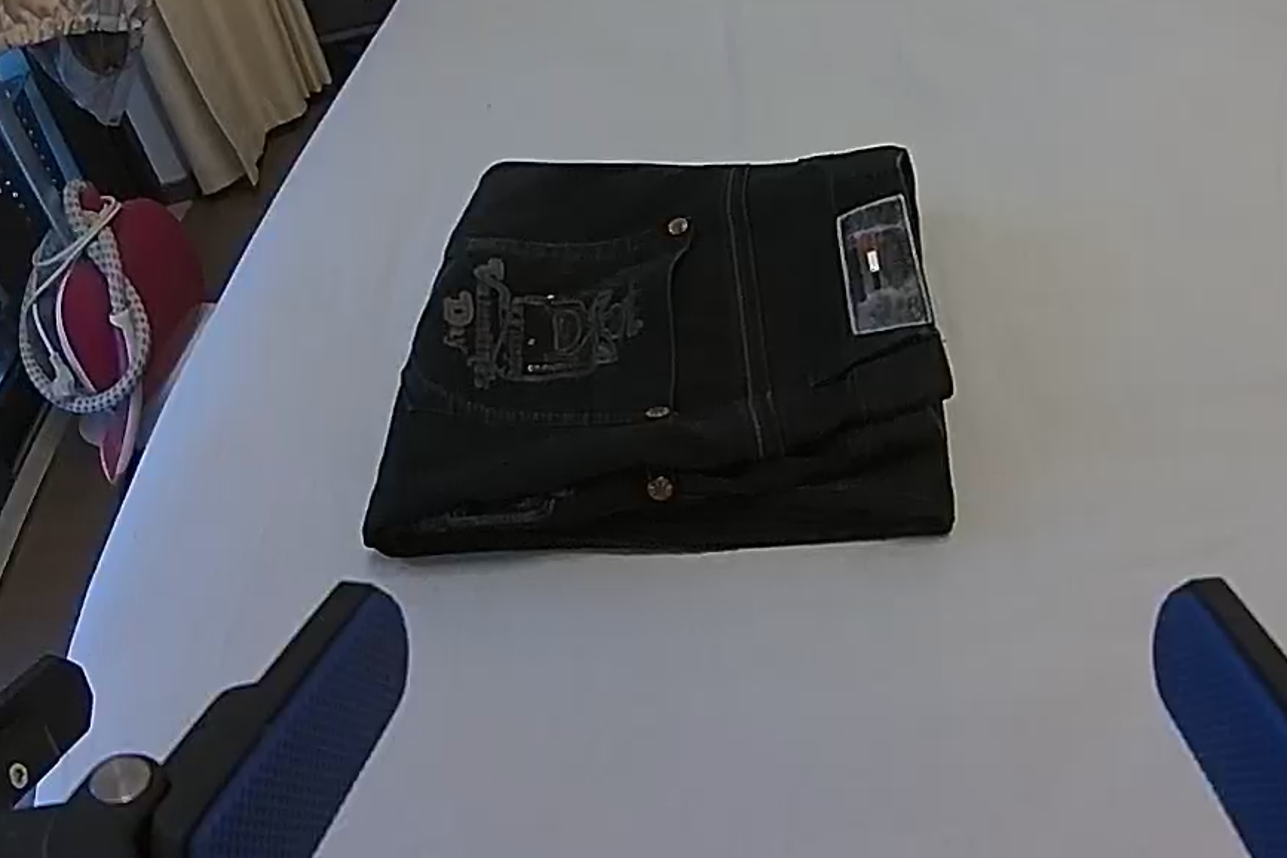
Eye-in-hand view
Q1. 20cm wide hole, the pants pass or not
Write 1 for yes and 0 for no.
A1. 0

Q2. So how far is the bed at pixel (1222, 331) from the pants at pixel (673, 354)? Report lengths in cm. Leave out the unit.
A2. 29.5

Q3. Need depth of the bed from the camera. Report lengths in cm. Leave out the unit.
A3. 46.0

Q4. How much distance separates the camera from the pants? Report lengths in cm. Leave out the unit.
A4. 44.9

